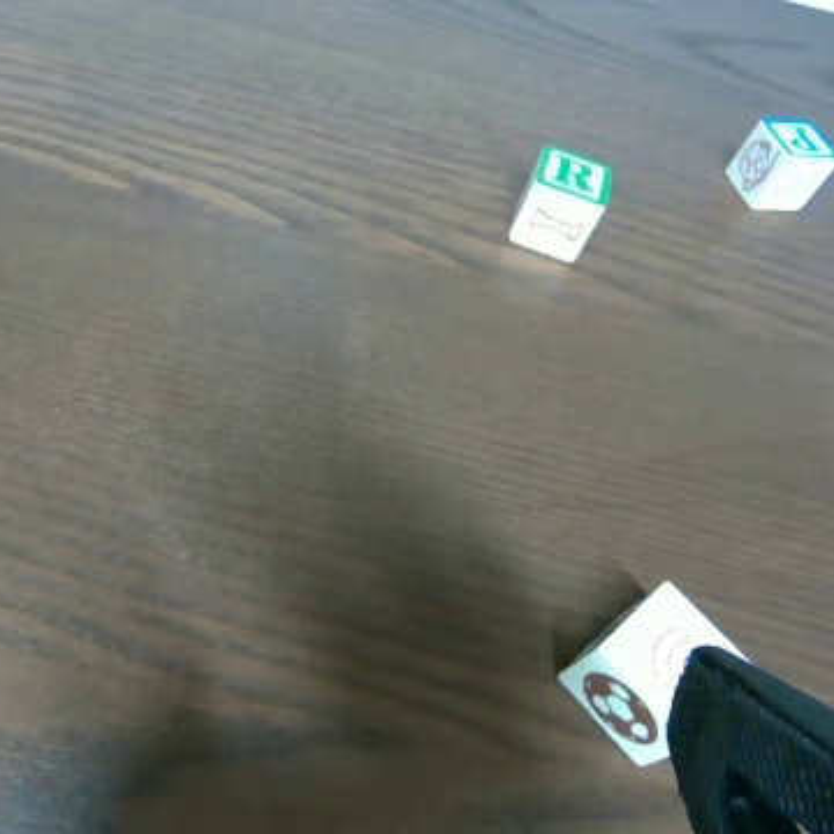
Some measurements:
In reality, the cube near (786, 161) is forty millimetres wide.
